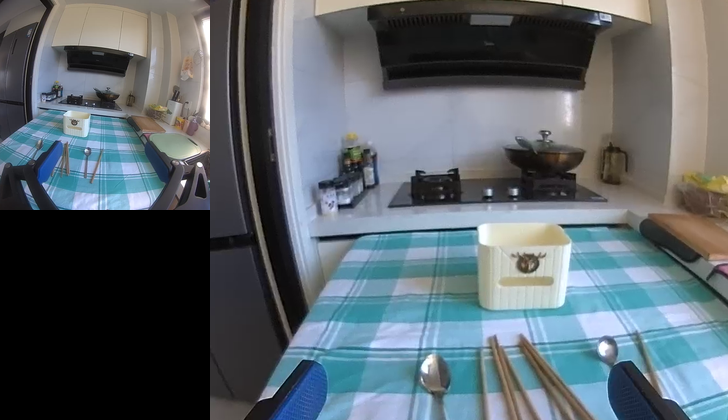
Q: At what distance from the camera does the gas hob at column 496, row 191 appear, in cm? Digits only.
A: 122.8
Q: which of the metal spoon at column 440, row 409 and the wok at column 545, row 155 does the camera see from farther away
A: wok
Q: How far away from the viewer does the cream utensil holder at column 525, row 267 sit, in cm? Digits only.
A: 55.7
Q: Please report the distance between the lens and the spot at column 631, row 104. Report lengths in cm. Digits only.
A: 132.3
Q: Camera distance of the spot at column 605, row 360, in cm? Digits only.
A: 42.5
